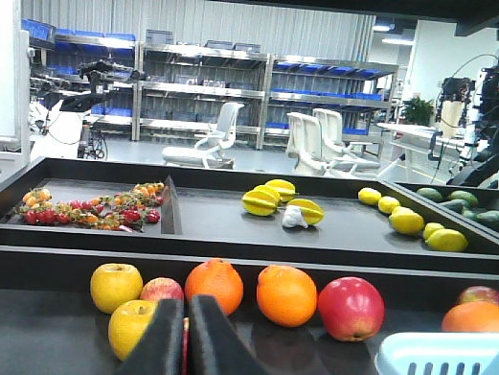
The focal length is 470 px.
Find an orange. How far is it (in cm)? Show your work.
Location: (285, 288)
Edges: (286, 266), (286, 326)
Size in the image = 326 - 266 = 60 px
Actual size ≈ 9.0 cm
Depth = focal length * actual size / size in the image = 470 * 9.0 / 60 = 70.5 cm
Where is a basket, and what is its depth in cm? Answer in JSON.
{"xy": [421, 364], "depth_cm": 43.6}
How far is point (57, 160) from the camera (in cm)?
148.9
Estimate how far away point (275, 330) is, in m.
0.722
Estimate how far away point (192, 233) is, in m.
1.121
